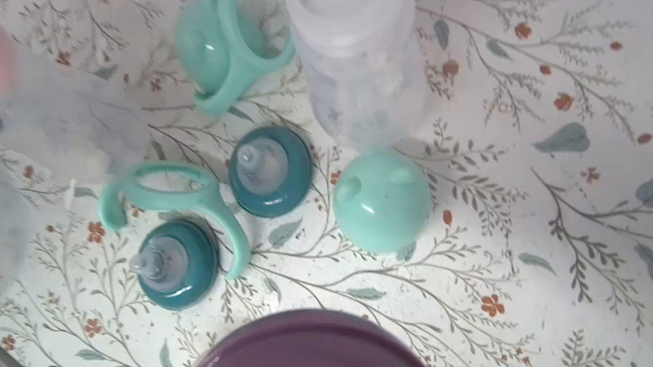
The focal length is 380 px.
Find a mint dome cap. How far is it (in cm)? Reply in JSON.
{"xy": [382, 202], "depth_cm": 23.4}
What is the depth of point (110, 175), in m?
0.333
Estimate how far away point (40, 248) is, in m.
0.356
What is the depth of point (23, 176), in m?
0.370
